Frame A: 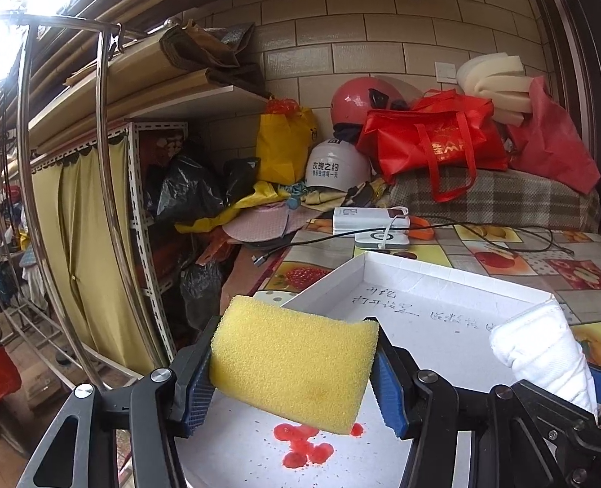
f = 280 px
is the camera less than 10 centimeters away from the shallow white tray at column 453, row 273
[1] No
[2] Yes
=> 1
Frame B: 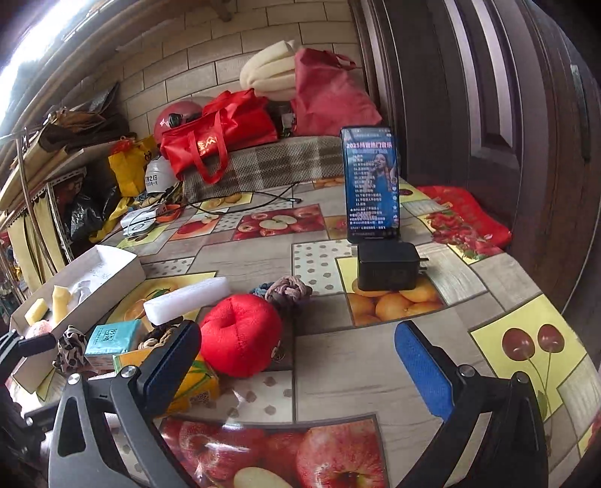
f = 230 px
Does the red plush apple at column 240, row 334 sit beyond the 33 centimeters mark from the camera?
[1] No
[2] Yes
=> 1
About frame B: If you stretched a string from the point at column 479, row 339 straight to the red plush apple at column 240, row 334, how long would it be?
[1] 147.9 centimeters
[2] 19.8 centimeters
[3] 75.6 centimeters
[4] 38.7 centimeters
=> 2
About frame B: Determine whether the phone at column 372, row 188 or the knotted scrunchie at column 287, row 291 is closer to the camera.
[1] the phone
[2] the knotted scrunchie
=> 2
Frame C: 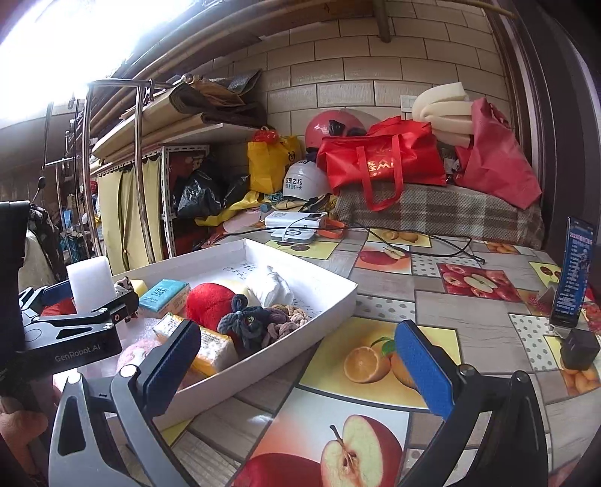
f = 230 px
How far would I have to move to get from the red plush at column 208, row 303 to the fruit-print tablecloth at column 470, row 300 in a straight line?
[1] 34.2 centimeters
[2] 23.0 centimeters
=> 1
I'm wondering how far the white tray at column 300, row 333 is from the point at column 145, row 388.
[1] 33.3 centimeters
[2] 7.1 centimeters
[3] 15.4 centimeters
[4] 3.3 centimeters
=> 3
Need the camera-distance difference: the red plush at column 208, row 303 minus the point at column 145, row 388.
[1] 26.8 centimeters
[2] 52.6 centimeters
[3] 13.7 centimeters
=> 3
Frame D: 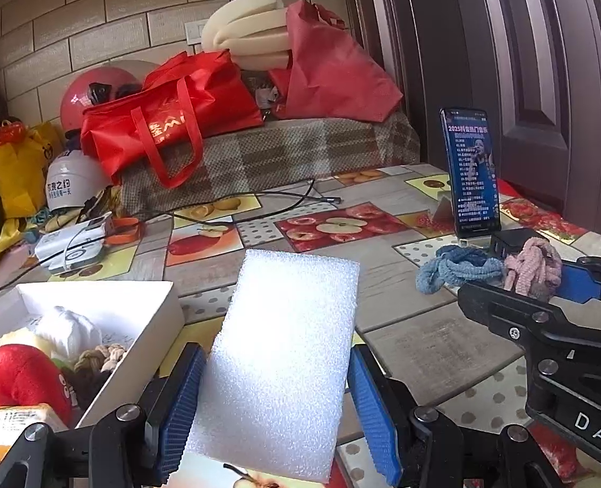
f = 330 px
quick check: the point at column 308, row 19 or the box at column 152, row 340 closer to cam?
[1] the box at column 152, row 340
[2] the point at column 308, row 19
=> 1
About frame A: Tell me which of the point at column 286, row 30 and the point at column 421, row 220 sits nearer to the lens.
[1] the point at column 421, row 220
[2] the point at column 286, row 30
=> 1
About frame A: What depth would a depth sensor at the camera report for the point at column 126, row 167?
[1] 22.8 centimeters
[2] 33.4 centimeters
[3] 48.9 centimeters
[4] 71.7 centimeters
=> 4
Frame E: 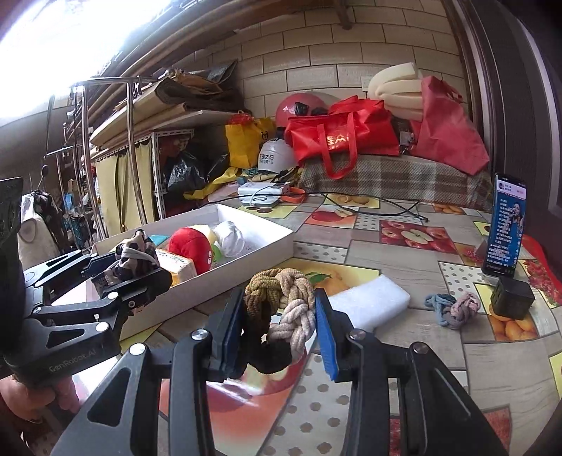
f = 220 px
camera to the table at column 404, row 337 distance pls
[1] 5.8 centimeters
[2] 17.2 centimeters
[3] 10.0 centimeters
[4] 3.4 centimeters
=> 2
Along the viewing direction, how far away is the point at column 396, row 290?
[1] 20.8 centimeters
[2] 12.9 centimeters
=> 1
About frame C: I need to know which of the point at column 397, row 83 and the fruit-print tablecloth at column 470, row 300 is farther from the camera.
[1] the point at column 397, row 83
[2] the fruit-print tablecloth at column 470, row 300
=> 1
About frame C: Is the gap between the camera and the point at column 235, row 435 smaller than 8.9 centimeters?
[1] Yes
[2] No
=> 2
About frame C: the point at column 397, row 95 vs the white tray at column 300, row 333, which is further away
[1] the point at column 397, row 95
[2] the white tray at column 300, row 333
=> 1
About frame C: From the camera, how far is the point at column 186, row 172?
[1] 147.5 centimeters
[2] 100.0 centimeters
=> 2
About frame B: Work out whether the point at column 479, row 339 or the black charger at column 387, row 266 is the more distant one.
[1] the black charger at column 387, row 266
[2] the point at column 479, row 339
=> 1
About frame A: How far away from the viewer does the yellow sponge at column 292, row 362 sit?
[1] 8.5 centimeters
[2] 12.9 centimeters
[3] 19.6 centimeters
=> 1
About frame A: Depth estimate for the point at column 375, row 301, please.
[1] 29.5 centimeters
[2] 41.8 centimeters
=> 1
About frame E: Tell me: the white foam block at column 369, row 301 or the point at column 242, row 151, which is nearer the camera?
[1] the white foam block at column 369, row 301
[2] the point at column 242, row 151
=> 1
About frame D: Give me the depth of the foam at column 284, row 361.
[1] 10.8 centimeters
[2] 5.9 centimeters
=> 1
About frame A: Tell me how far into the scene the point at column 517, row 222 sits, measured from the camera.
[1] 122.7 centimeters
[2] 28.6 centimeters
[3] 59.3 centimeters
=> 3
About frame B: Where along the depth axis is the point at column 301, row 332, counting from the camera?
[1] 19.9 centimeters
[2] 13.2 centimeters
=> 1
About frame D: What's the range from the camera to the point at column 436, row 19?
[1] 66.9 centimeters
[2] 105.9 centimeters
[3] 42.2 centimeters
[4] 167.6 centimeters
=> 1
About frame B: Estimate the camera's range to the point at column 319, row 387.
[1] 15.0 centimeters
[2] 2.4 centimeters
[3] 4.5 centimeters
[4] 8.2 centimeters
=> 1
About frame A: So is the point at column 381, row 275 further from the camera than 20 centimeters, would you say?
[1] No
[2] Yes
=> 2
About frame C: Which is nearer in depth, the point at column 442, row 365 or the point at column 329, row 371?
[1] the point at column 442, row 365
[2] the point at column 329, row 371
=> 1
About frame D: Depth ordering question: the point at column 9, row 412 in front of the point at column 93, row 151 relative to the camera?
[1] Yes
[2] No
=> 1
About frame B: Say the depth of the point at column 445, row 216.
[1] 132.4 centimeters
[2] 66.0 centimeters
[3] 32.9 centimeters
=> 3
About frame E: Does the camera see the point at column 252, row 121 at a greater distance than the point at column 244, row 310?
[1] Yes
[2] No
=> 1
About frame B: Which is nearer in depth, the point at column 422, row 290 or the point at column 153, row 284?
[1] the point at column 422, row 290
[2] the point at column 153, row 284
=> 1
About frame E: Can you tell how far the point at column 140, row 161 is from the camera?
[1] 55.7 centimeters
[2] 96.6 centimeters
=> 2
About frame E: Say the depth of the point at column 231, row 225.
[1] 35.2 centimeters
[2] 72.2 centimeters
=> 1
